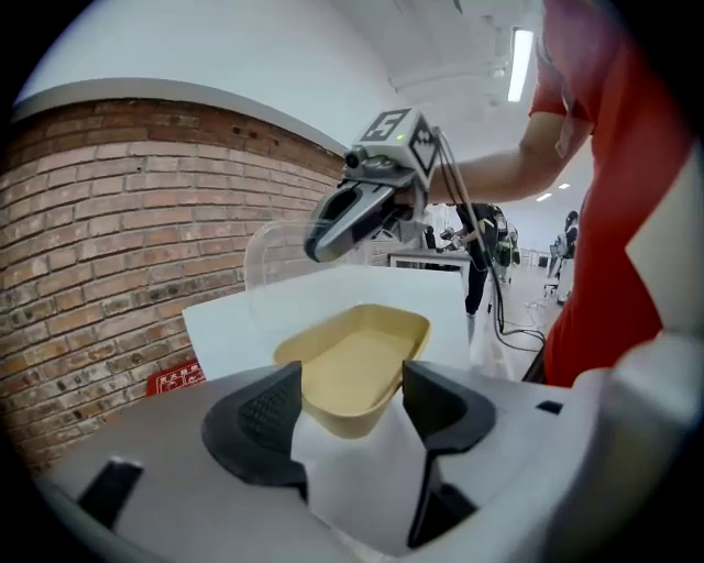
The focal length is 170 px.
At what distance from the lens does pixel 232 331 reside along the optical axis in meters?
0.273

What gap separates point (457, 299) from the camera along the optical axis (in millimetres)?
386

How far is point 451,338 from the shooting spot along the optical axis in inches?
9.29

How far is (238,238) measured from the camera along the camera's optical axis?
568 mm

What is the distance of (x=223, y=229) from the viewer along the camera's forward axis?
517 millimetres

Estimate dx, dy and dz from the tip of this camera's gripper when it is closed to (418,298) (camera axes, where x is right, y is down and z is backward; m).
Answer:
(0.165, -0.009, -0.309)

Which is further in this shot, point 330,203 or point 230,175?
point 230,175

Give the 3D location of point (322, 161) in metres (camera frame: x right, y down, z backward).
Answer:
(-0.180, -0.731, -0.870)

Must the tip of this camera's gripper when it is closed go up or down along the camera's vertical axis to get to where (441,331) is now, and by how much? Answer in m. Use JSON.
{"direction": "down", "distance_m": 0.032}

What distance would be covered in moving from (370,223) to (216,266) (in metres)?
0.632

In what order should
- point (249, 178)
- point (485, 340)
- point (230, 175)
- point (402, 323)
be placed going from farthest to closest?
point (485, 340) → point (249, 178) → point (230, 175) → point (402, 323)

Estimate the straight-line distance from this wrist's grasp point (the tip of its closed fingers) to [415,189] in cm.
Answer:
16.4

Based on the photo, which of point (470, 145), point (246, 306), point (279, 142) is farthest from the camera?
point (470, 145)

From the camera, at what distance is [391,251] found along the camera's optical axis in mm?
1844

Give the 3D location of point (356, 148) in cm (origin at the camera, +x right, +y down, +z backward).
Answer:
(0.5, -15.5, -16.3)

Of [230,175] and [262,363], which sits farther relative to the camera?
[230,175]

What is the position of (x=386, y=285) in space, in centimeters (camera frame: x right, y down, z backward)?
(11.4, 1.2, -54.9)

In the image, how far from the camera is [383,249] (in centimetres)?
167.5

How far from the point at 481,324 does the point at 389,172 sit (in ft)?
7.102

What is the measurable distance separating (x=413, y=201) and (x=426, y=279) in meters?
0.486

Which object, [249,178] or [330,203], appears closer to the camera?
[330,203]

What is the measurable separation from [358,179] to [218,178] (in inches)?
24.90

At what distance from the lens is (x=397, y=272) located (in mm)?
749

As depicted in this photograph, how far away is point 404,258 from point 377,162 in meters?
1.598

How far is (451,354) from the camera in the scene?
20.0 centimetres

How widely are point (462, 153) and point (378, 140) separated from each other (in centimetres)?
377.5

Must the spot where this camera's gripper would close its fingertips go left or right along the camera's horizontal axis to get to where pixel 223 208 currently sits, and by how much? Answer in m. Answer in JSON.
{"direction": "left", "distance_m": 0.490}
